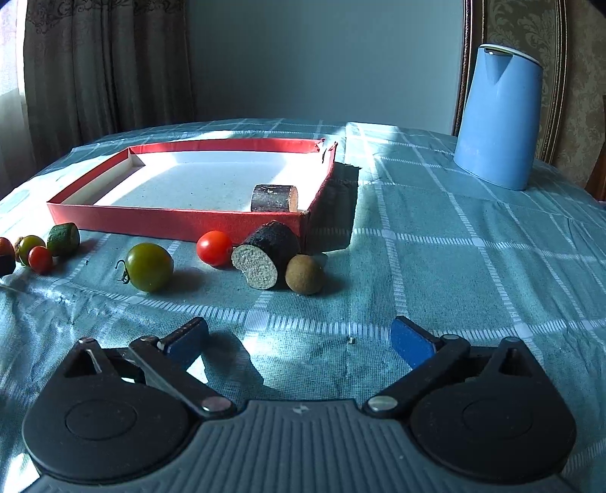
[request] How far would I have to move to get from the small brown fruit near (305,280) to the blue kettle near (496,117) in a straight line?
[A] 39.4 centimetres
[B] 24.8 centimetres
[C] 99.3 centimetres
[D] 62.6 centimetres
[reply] A
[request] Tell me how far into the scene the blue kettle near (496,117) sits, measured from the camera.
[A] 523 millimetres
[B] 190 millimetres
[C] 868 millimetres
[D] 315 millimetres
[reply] D
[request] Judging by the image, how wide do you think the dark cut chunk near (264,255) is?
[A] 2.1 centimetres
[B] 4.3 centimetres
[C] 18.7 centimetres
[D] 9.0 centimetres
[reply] B
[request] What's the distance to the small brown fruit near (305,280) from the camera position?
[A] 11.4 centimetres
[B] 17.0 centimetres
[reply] B
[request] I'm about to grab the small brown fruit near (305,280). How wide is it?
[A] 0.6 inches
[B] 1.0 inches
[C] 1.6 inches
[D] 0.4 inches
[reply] B
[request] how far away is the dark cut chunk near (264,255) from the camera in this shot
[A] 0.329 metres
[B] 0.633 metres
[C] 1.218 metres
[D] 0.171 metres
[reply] D
